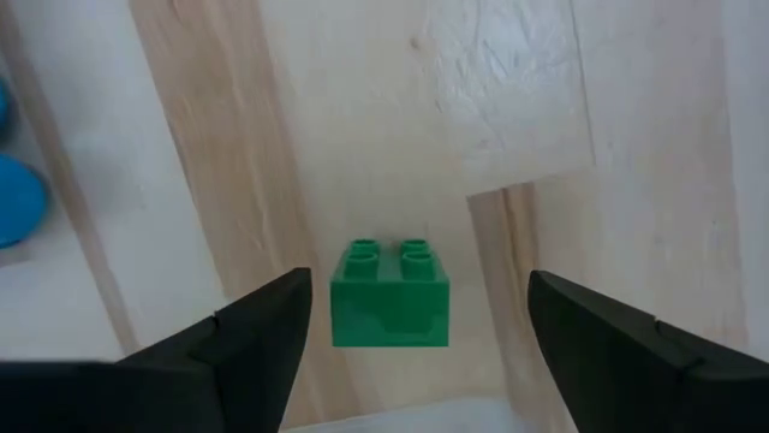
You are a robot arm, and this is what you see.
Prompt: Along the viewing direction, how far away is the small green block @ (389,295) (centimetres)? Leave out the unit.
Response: 10.5

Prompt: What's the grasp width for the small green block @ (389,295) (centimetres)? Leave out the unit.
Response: 3.2

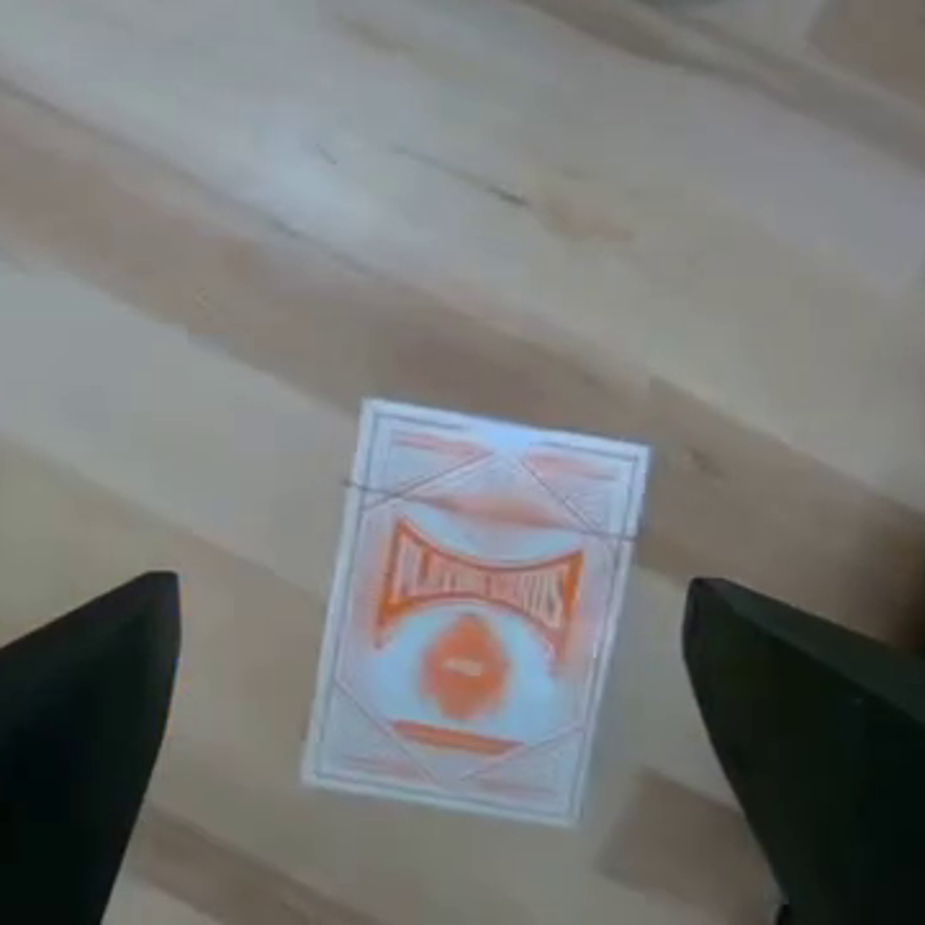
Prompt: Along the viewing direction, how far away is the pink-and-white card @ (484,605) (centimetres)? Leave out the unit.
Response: 20.7

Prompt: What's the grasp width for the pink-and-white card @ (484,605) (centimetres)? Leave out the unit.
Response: 7.1

